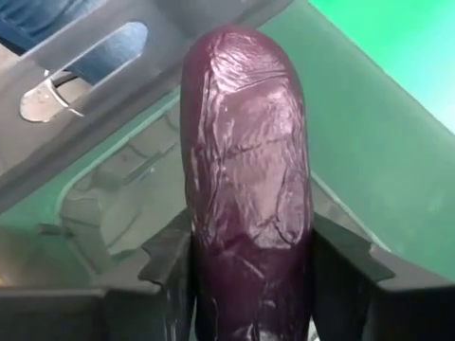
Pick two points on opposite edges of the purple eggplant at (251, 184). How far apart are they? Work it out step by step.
True size ~ 3.4 cm
Endpoints: (186, 190), (309, 179)
Size in pixels = sqrt((309 - 186)**2 + (190 - 179)**2) = 123 px
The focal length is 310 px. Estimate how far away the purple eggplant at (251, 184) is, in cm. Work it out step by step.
Depth = focal length * true size / size in pixels = 310 * 3.4 / 123 = 8.6 cm
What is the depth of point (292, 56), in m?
0.196
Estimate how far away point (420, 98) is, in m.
0.190
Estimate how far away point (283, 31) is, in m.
0.200
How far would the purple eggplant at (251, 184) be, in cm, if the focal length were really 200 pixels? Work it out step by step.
Depth = focal length * true size / size in pixels = 200 * 3.4 / 123 = 5.5 cm
